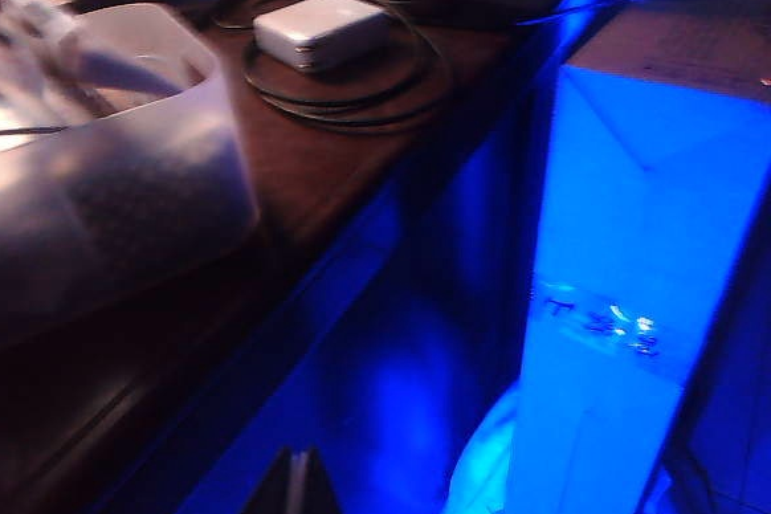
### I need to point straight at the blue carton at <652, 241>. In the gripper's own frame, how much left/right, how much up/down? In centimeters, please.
Shift 18.3 centimeters to the right and 11.8 centimeters down.

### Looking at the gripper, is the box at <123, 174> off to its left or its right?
It's left for the box at <123, 174>.

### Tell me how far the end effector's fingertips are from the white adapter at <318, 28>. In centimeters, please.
Around 39.6 centimeters to the white adapter at <318, 28>.

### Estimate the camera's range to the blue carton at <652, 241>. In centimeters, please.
Its depth is about 36.5 centimeters.

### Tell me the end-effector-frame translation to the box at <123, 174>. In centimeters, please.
Using the gripper's own axes, the move from the fingertips to the box at <123, 174> is 8.9 centimeters to the left, 3.0 centimeters down and 15.7 centimeters forward.

